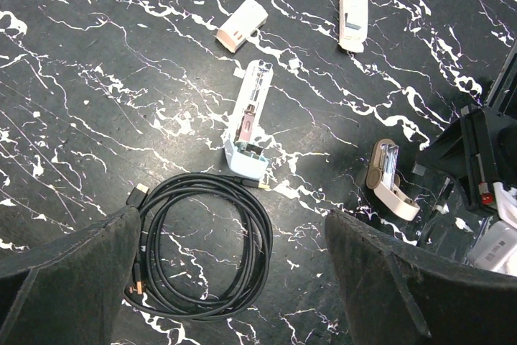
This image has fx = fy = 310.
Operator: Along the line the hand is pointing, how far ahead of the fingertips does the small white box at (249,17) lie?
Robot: Approx. 0.265 meters
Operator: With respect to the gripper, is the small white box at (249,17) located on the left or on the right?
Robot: Right
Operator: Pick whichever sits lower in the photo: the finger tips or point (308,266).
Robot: Point (308,266)
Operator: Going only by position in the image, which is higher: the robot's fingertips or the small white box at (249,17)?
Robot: The small white box at (249,17)
